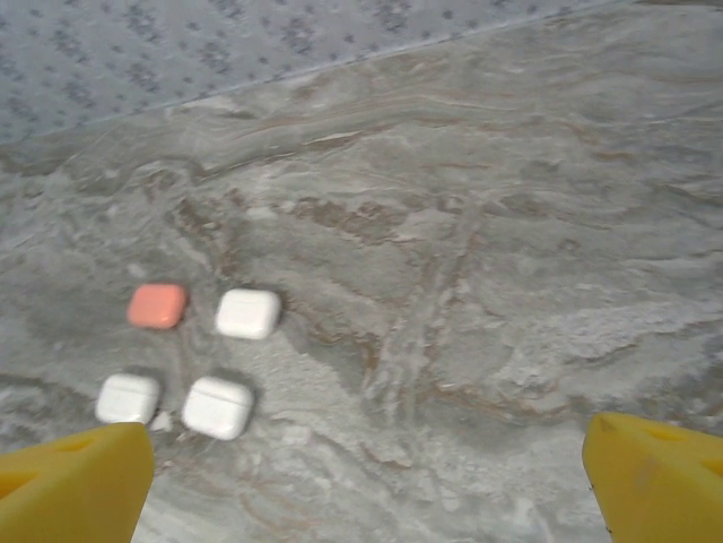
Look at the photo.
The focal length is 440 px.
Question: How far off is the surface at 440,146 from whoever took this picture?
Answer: About 0.423 meters from the camera.

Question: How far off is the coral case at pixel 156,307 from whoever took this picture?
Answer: About 0.425 meters from the camera.

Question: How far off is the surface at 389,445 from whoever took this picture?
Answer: About 0.321 meters from the camera.

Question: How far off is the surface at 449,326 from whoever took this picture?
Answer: About 0.345 meters from the camera.

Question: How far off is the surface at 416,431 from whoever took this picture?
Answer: About 0.319 meters from the camera.

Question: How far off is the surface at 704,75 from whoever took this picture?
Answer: About 0.368 meters from the camera.

